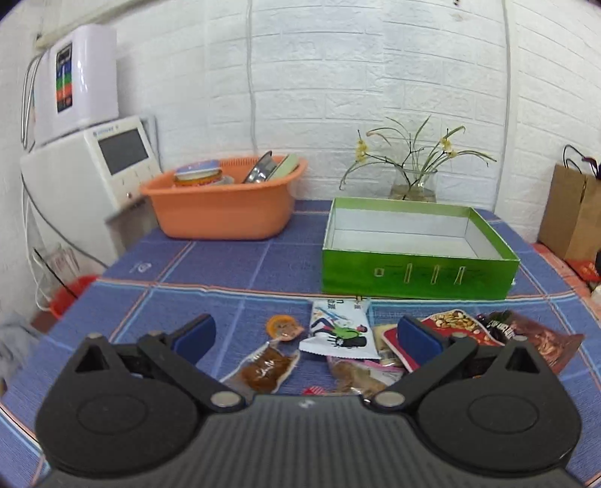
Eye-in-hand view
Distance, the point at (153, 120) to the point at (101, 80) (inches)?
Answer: It's about 8.0 inches.
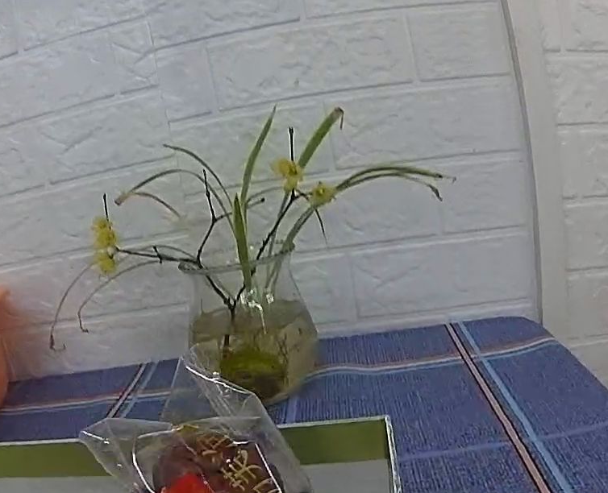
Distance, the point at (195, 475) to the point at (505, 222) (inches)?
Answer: It's about 20.7 inches.
